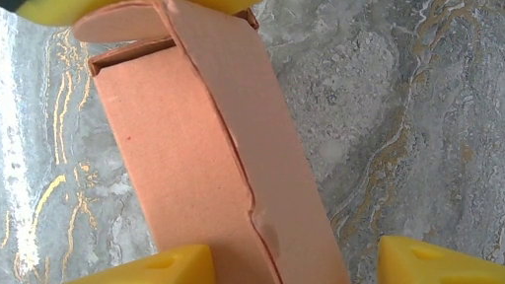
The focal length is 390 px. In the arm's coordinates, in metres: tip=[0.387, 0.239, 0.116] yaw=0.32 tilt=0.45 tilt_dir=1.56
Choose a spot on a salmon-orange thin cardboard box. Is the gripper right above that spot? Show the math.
Salmon-orange thin cardboard box: at (193, 101)
Where the gripper would land: (292, 256)
Offset right in the image ~ -0.022 m
Offset up in the image ~ 0.038 m
Image right, in the arm's axes = (cos(yaw), sin(yaw)) = (cos(0.32), sin(0.32)) = (0.949, 0.315)
Image up, in the arm's axes = (-sin(yaw), cos(yaw)) = (-0.315, 0.949)
Move = offset right * image right + offset up * image up = -0.022 * (0.949, 0.315) + 0.038 * (-0.315, 0.949) = (-0.033, 0.029) m
Target = tip + move = (0.387, 0.239) + (-0.033, 0.029) = (0.354, 0.268) m
Length of the move = sqrt((-0.033)**2 + 0.029**2) = 0.044 m
Lined up (within 0.02 m)? 0.044 >= 0.02, so no
